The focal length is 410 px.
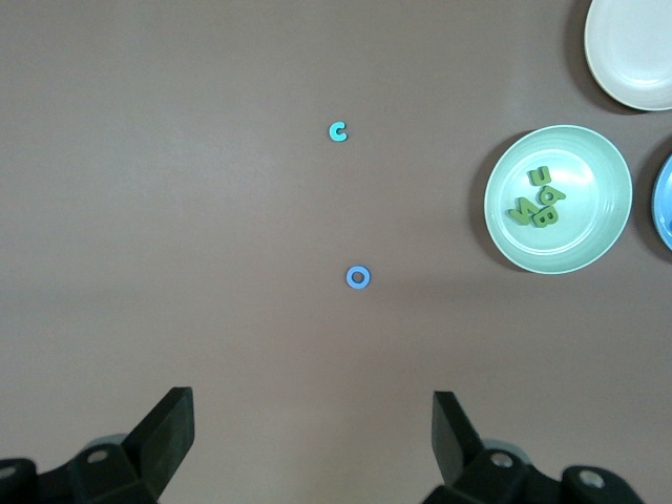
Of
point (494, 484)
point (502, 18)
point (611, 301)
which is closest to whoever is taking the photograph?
point (494, 484)

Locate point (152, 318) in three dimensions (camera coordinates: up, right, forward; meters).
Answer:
(-0.091, -0.273, 0.594)

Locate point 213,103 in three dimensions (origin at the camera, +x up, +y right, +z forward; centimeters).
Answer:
(20.6, -16.9, 54.4)

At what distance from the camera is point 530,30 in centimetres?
52.8

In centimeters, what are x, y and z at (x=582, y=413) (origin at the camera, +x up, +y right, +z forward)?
(-23.9, 37.1, 61.6)

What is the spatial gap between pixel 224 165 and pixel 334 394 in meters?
0.369

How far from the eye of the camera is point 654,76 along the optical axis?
0.533 metres

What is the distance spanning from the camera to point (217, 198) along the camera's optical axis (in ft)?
1.855

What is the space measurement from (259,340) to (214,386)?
0.336 feet

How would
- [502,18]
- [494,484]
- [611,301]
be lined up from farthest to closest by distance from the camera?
[611,301] → [502,18] → [494,484]

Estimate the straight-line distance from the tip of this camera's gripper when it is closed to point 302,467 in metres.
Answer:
0.542

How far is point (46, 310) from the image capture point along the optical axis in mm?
591

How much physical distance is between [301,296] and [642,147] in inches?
20.21

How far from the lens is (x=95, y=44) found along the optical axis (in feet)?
1.743

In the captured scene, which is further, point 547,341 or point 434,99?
point 547,341

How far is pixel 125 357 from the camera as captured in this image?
604 millimetres

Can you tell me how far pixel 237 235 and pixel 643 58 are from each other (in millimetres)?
589

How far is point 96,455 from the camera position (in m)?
0.104

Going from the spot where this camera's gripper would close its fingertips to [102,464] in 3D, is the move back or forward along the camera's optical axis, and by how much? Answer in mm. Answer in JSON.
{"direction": "back", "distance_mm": 64}

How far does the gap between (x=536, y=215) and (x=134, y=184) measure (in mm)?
556

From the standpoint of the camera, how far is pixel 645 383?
1.996ft

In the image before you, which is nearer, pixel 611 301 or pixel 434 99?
pixel 434 99

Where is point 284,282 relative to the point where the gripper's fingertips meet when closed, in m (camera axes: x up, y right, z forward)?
(0.024, -0.069, 0.421)

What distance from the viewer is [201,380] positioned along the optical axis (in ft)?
2.000

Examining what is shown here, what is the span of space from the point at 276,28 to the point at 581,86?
411 mm

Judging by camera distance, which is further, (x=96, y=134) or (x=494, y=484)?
(x=96, y=134)

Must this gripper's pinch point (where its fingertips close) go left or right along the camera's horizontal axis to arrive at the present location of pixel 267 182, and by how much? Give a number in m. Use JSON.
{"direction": "left", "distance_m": 0.089}
